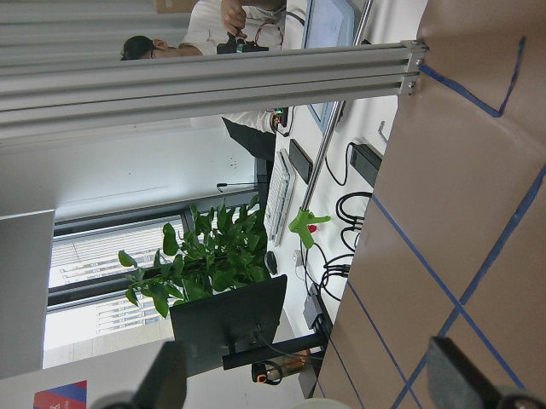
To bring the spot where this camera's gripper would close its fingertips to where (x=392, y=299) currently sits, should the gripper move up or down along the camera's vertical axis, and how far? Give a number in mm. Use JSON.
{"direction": "down", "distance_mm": 109}

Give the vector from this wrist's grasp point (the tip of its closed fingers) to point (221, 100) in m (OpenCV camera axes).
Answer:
(-0.072, -0.175, 0.290)

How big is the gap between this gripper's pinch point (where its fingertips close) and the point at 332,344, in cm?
90.8

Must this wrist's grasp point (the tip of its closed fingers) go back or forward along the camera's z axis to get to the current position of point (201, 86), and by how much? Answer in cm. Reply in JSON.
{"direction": "forward", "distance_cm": 27.0}

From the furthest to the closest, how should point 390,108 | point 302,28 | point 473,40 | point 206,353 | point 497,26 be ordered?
1. point 206,353
2. point 302,28
3. point 390,108
4. point 473,40
5. point 497,26

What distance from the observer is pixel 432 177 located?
536mm

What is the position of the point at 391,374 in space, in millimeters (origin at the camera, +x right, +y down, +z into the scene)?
(219, 320, 745)

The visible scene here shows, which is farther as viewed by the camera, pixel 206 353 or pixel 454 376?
pixel 206 353

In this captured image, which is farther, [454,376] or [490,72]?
[490,72]

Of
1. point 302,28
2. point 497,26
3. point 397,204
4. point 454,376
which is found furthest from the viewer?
point 302,28

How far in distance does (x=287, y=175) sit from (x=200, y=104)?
0.836m

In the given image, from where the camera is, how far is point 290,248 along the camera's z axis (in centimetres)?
145.0

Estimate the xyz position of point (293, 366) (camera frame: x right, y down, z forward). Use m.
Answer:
(0.064, 0.570, 1.392)

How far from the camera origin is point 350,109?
2.833ft

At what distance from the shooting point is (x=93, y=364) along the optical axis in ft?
8.276

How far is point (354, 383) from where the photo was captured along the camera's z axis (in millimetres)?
921

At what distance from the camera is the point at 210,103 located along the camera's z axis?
448 millimetres

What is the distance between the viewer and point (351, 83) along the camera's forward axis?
1.612 ft

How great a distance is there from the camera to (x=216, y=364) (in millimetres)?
1288

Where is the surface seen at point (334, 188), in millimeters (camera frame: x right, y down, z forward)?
(152, -40, 1006)

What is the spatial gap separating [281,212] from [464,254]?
36.44 inches

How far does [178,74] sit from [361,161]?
48.0 cm

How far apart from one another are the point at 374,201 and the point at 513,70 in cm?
33.1

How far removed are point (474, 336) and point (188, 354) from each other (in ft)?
2.904

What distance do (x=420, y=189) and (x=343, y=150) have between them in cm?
37.8

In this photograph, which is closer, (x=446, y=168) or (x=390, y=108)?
(x=446, y=168)

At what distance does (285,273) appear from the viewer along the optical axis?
1561 mm
